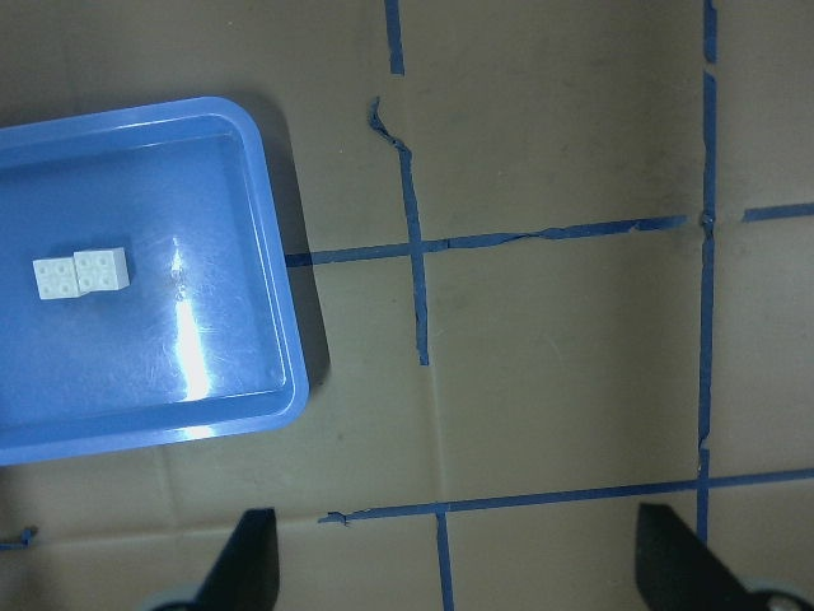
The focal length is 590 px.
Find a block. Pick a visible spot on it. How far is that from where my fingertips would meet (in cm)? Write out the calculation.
Where the fingertips would meet: pixel (453, 518), depth ≈ 16.0 cm
Block: pixel (55, 274), depth ≈ 47.2 cm
Ahead = object depth − fingertip depth = 47.2 − 16.0 = 31.2 cm
Right of the fingertips ≈ -29.5 cm
Down from the fingertips ≈ -8.3 cm
Distance = √(ahead² + right² + down²) = √(31.2² + (-29.5)² + (-8.3)²) = 43.7 cm
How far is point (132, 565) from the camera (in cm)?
55.8
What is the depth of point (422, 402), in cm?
51.6
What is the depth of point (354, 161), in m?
0.47
